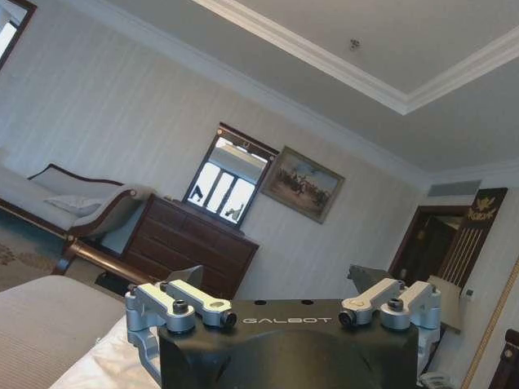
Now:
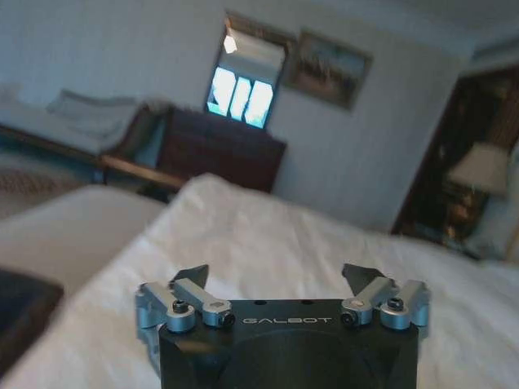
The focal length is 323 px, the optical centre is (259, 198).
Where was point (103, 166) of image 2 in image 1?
[71, 255]
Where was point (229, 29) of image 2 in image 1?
[220, 136]
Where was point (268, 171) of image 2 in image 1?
[236, 271]
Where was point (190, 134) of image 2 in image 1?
[165, 224]
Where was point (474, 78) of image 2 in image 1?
[431, 212]
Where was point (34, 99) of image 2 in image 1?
[19, 166]
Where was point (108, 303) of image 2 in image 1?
out of view
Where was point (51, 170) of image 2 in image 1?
[13, 240]
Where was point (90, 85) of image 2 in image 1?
[79, 162]
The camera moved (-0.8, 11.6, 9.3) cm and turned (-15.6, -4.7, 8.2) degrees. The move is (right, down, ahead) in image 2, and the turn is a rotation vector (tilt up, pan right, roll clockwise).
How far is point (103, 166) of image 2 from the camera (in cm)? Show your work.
Same point in image 1: (71, 255)
Lens distortion: small
Corrected for the turn = (71, 255) rotated by (15.6, 4.7, -8.2) degrees = (111, 189)
Disparity in y = 189 − 166 = 23 px
Pixels from centre = 189 − 198 = -9 px
Depth = (focal length × move down − pixels from centre × move ahead) / disparity = (323 × 11.6 − (-9) × 9.3) / 23 = (3746.8 − (-83.7)) / 23 = 3830.5 / 23 = 166.5 cm
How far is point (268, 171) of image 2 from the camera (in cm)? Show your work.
Same point in image 1: (236, 271)
Lens distortion: small
Corrected for the turn = (236, 271) rotated by (15.6, 4.7, -8.2) degrees = (267, 183)
Disparity in y = 183 − 171 = 12 px
Pixels from centre = 183 − 198 = -15 px
Depth = (focal length × move down − pixels from centre × move ahead) / disparity = (323 × 11.6 − (-15) × 9.3) / 12 = (3746.8 − (-139.5)) / 12 = 3886.3 / 12 = 323.9 cm
